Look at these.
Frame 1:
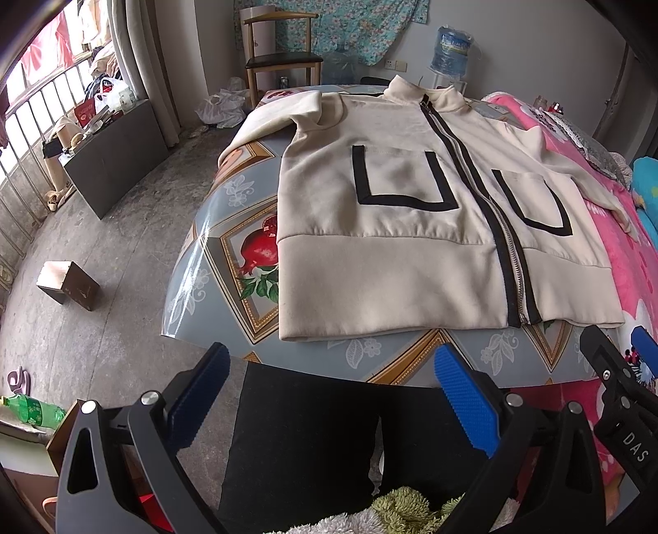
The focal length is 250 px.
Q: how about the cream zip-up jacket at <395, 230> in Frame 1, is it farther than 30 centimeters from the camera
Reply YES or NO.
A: NO.
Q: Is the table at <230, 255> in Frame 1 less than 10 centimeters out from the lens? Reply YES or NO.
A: NO.
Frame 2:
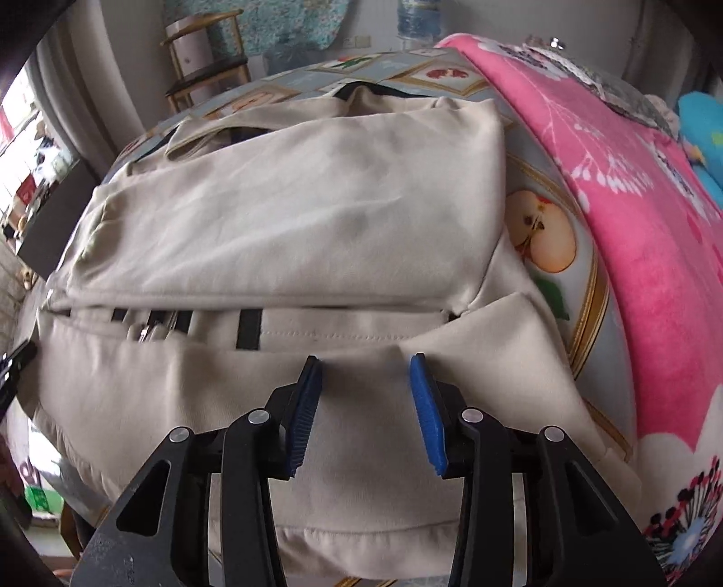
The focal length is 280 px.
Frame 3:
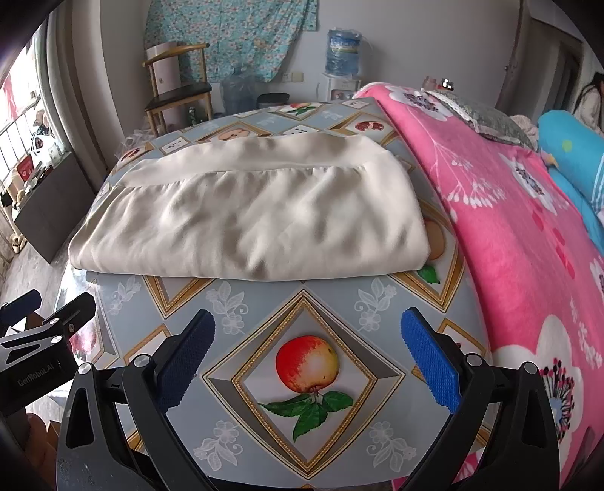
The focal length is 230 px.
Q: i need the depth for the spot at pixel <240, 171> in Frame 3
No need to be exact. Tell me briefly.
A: I'd estimate 30 centimeters.
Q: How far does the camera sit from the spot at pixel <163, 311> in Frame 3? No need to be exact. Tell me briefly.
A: Maybe 22 centimeters.
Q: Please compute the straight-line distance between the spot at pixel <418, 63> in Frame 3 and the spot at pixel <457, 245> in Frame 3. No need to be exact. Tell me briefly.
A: Around 207 centimeters, point to point.
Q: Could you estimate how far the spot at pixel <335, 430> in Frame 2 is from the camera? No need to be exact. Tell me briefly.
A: Around 10 centimeters.
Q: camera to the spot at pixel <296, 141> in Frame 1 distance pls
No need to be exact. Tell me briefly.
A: 30 centimeters or so.
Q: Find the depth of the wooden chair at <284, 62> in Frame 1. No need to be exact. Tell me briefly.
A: Estimated at 91 centimeters.
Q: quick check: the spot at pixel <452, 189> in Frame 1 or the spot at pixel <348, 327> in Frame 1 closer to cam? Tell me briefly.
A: It looks like the spot at pixel <348, 327> in Frame 1 is nearer.
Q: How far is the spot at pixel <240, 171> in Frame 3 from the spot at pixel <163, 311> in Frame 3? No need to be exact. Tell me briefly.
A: Roughly 21 centimeters.
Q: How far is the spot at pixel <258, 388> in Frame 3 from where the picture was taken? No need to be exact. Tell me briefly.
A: Estimated at 17 centimeters.
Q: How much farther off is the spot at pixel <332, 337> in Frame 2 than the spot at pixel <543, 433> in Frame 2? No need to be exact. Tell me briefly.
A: The spot at pixel <332, 337> in Frame 2 is 7 centimeters farther back.
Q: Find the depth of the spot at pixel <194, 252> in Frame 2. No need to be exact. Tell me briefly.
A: 15 centimeters or so.
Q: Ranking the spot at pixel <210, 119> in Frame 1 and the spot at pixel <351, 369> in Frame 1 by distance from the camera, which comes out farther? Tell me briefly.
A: Farther: the spot at pixel <210, 119> in Frame 1
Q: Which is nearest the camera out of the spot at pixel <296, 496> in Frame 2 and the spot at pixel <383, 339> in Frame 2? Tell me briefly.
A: The spot at pixel <296, 496> in Frame 2.
